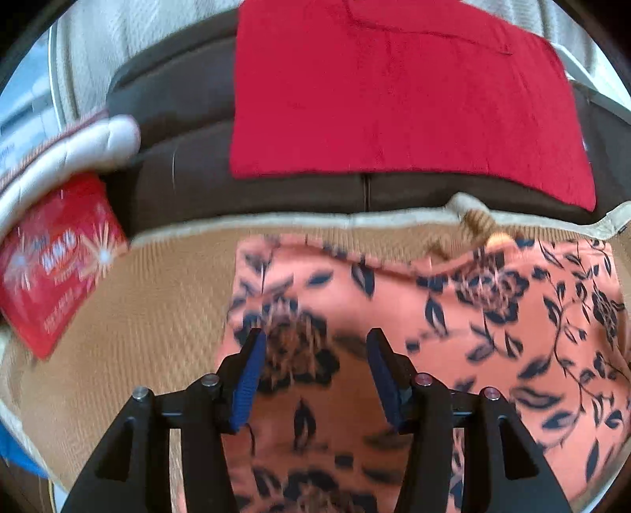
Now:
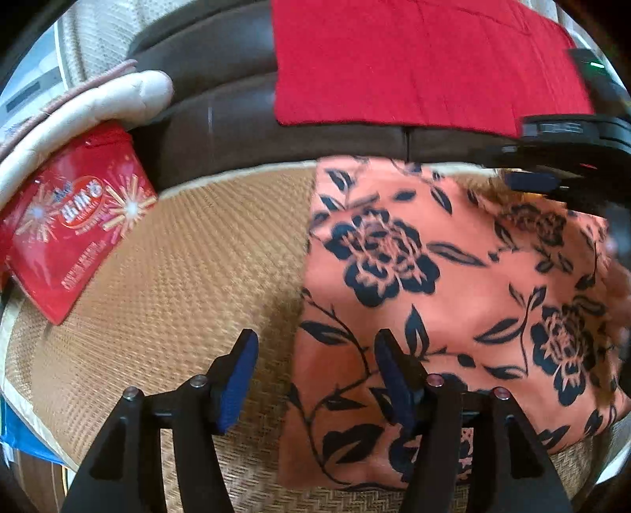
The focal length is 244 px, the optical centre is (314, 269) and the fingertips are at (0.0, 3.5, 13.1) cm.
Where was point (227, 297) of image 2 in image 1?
[169, 363]
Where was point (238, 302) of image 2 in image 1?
[176, 368]
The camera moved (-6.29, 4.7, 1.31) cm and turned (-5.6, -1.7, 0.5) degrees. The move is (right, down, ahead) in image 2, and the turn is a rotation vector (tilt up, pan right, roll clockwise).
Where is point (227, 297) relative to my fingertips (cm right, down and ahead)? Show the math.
Same point in image 1: (169, 363)
Lens distortion: too large to triangulate
Depth by eye ≈ 18.4 cm
Right of the camera ≈ -6.9 cm
Down from the camera ≈ 2.3 cm
Offset = (right, down, depth) - fingertips = (-6.9, 2.3, 18.4) - (0.0, 3.5, 13.1) = (-6.9, -1.2, 5.3) cm
Is that point where the fingertips would close? no
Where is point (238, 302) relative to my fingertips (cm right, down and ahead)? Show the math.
Same point in image 1: (176, 368)
Lens distortion: too large to triangulate
Depth by eye ≈ 17.9 cm
Right of the camera ≈ -5.8 cm
Down from the camera ≈ 2.6 cm
Offset = (right, down, depth) - fingertips = (-5.8, 2.6, 17.9) - (0.0, 3.5, 13.1) = (-5.8, -0.9, 4.8) cm
Is that point where the fingertips would close? no
